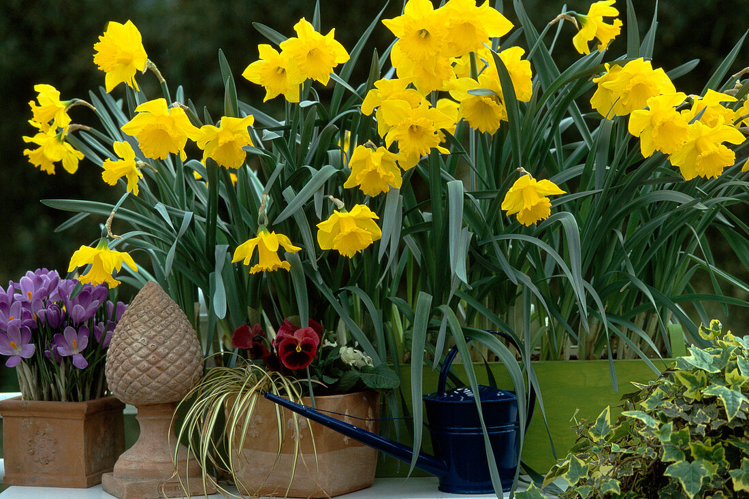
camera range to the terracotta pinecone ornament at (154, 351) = 1.24 meters.
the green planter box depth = 1.33 meters.
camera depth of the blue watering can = 1.23 meters.
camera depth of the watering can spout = 1.20 meters.
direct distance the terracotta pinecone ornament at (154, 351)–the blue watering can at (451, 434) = 0.37 meters.
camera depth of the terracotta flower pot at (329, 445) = 1.22 meters.
